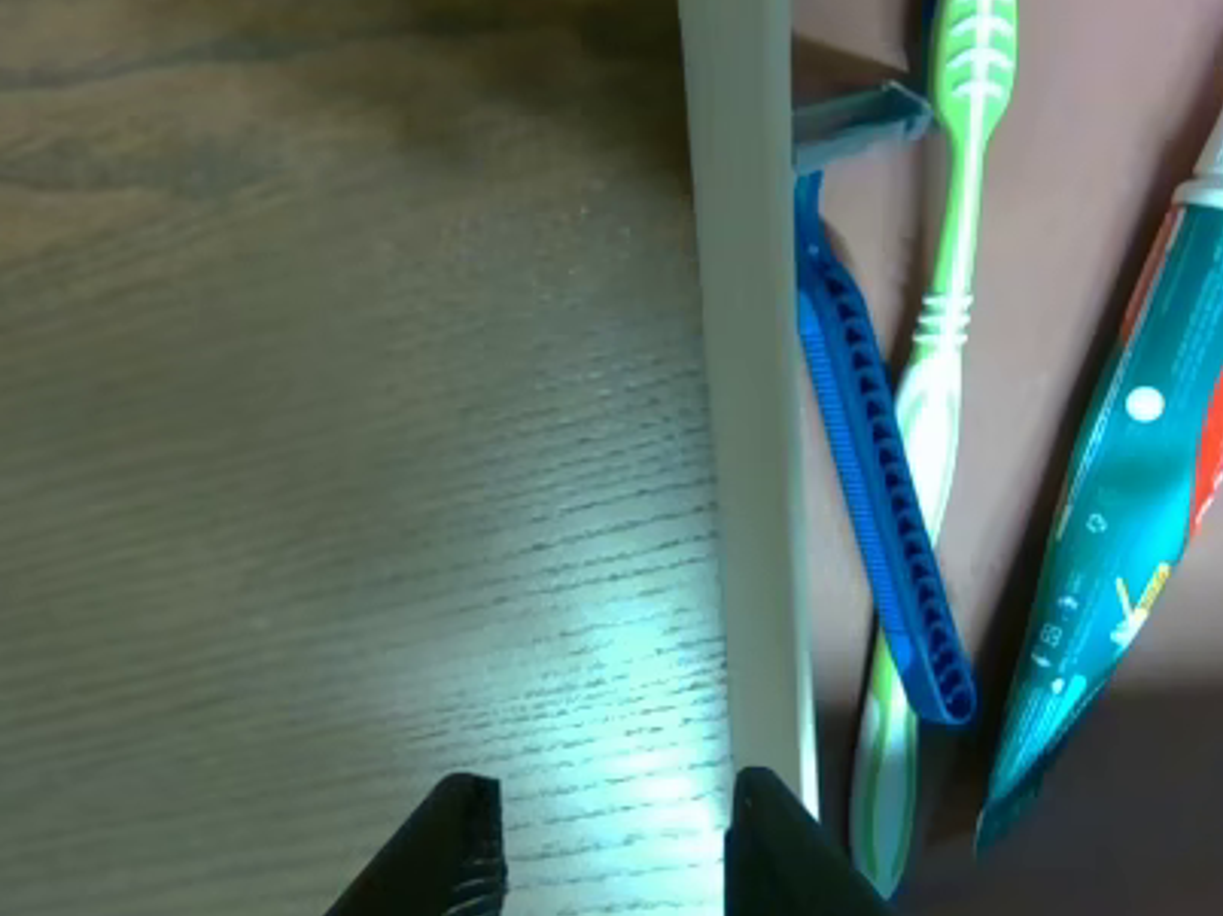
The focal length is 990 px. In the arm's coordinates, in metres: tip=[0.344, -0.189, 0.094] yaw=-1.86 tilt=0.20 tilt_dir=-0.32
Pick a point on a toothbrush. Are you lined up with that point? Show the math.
Toothbrush: pixel (978, 25)
Going straight down, the gripper lands at: (582, 505)
Error right in the image ≈ 0.060 m
Error up in the image ≈ 0.085 m
Image right, in the arm's axes = (cos(yaw), sin(yaw)) = (cos(-1.86), sin(-1.86)) = (-0.285, -0.958)
Image up, in the arm's axes = (-sin(yaw), cos(yaw)) = (0.958, -0.285)
Move = error right × image right + error up × image up = 0.060 × (-0.285, -0.958) + 0.085 × (0.958, -0.285) = (0.064, -0.082) m
Goal = tip + move = (0.344, -0.189) + (0.064, -0.082) = (0.408, -0.271) m
Distance to move = √(0.064² + (-0.082)²) = 0.104 m
Lined up (within 0.02 m)? 0.104 ≥ 0.02, so no
